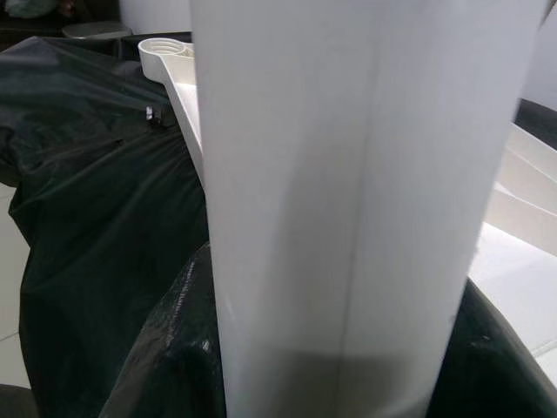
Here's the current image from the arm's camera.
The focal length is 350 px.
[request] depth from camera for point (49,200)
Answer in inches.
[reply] Around 10.1 in.
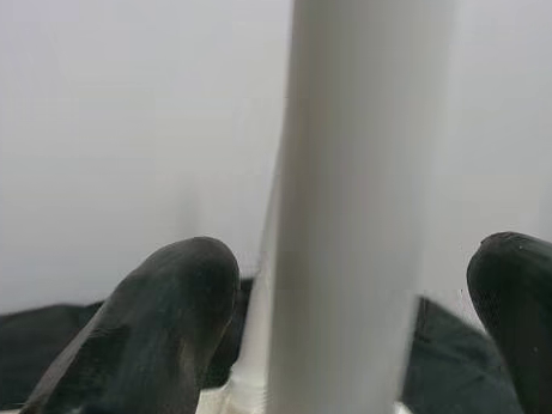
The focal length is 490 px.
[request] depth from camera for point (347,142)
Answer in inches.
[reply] Around 3.4 in.
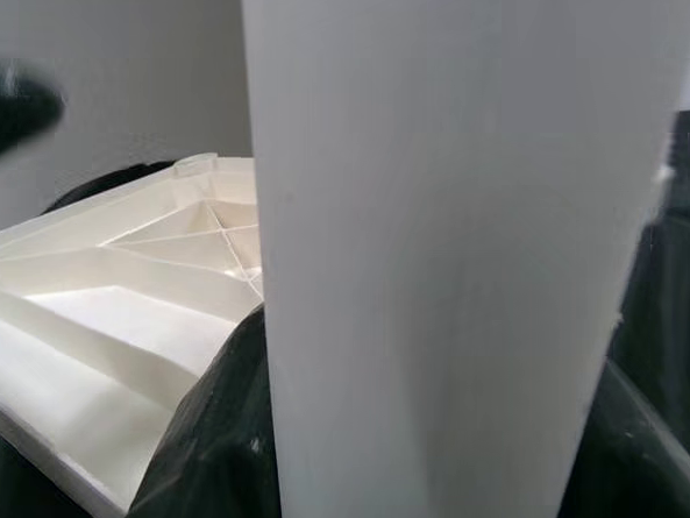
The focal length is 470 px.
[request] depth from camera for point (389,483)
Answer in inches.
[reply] Around 2.2 in.
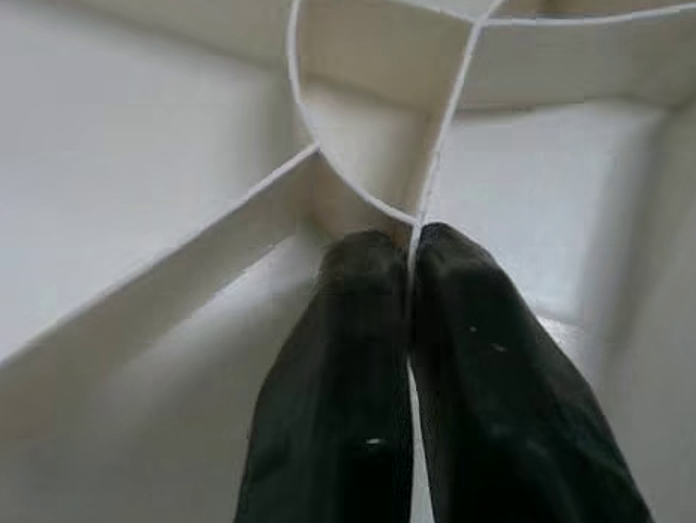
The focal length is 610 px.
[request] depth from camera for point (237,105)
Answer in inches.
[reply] Around 4.8 in.
